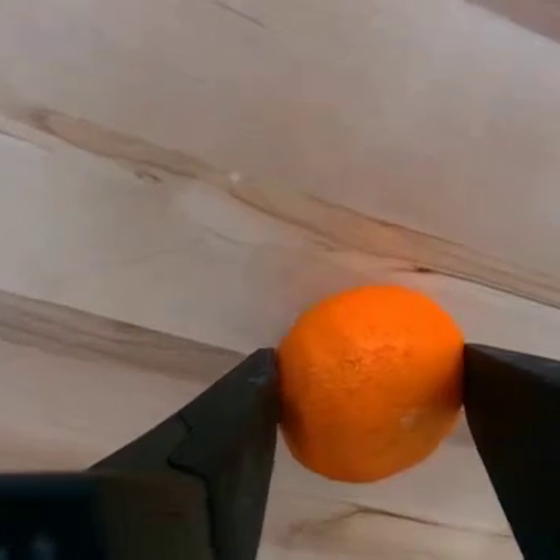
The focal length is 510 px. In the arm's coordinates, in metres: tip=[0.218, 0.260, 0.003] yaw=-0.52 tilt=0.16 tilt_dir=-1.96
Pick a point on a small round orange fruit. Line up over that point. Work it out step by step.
Small round orange fruit: pixel (369, 381)
Going straight down, the gripper lands at: (372, 366)
Offset right in the image ≈ -0.002 m
Offset up in the image ≈ 0.006 m (measured in the arm's xy plane; from this camera angle, the point appears below the landing spot)
Image right, in the arm's axes = (cos(yaw), sin(yaw)) = (cos(-0.52), sin(-0.52)) = (0.868, -0.497)
Image up, in the arm's axes = (-sin(yaw), cos(yaw)) = (0.497, 0.868)
Move = offset right × image right + offset up × image up = -0.002 × (0.868, -0.497) + 0.006 × (0.497, 0.868) = (0.001, 0.006) m
New position = tip + move = (0.218, 0.260) + (0.001, 0.006) = (0.219, 0.266) m
Distance to move = √(0.001² + 0.006²) = 0.006 m
Already lined up (within 0.02 m)? 0.006 < 0.02, so yes
